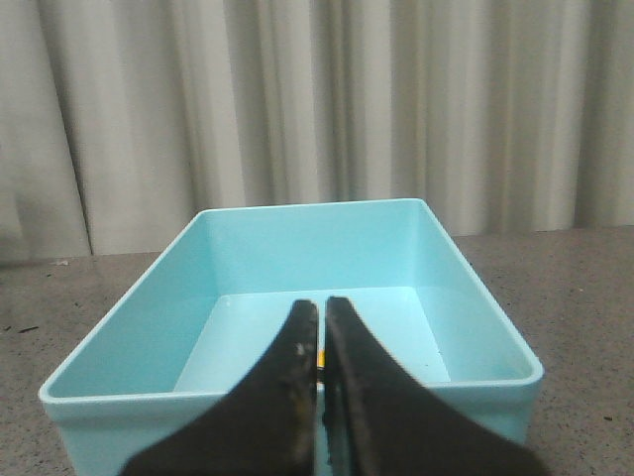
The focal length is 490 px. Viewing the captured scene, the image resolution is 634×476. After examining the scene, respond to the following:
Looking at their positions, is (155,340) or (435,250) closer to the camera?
(155,340)

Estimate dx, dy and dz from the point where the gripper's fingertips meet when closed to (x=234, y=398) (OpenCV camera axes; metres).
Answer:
(-0.011, -0.007, -0.047)

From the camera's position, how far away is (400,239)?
527 millimetres

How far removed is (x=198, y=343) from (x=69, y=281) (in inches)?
10.32

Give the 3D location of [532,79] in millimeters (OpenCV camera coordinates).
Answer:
(288, -185, 660)

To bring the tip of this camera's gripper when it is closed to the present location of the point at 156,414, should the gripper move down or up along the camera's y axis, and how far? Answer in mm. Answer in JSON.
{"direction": "down", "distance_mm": 59}

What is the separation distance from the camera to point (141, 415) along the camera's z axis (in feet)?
0.761

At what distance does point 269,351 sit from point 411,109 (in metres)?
0.628

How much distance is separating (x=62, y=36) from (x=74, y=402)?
0.554 meters

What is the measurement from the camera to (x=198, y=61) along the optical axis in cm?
64.9

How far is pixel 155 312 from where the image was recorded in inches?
14.53

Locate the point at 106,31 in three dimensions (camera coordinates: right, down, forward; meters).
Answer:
(-0.263, -0.233, 0.614)

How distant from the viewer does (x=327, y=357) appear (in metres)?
0.092

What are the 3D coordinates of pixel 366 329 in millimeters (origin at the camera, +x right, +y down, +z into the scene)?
(9, 22, 94)

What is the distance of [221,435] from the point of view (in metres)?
0.058

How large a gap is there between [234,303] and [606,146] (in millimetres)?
546

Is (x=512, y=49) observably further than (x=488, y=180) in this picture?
No

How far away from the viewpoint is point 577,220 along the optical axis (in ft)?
2.345

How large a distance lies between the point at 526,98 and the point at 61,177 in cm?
63.6

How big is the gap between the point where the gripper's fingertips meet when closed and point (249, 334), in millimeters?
362

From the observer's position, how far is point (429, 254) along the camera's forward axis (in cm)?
45.9

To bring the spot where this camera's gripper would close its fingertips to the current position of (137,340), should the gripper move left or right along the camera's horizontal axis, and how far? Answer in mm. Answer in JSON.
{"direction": "left", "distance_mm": 123}

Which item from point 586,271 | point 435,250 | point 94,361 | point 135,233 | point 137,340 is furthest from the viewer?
point 135,233

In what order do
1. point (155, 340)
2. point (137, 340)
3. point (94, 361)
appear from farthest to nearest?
point (155, 340) → point (137, 340) → point (94, 361)

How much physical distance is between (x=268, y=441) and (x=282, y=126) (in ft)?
2.126

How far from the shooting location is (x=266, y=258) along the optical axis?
0.534 meters

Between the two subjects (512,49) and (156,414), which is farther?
(512,49)
